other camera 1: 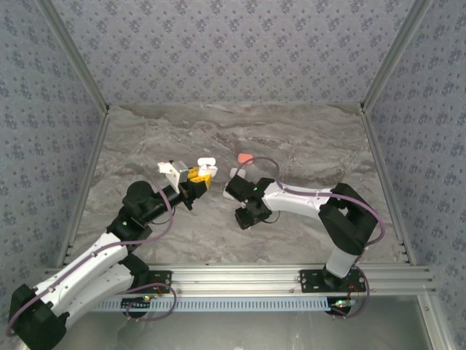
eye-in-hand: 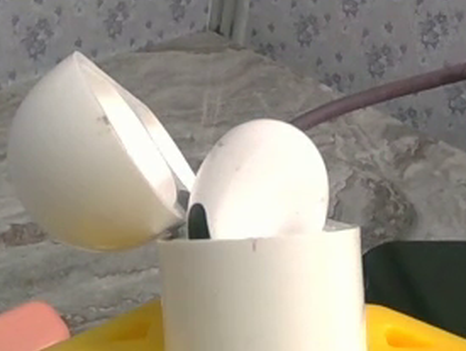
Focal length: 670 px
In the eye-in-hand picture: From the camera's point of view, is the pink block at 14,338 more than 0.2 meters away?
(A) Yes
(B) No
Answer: (A)
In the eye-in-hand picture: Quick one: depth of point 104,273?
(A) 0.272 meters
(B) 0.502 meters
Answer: (B)
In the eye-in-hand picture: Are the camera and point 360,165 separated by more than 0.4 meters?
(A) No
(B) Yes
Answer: (B)
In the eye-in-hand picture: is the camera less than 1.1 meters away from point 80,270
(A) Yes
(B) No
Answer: (A)
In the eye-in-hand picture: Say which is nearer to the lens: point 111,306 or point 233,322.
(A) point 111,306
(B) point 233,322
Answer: (B)
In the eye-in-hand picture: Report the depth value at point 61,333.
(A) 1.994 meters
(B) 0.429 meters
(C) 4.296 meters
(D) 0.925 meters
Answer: (B)
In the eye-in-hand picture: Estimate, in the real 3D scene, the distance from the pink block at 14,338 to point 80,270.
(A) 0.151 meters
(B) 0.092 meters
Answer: (B)
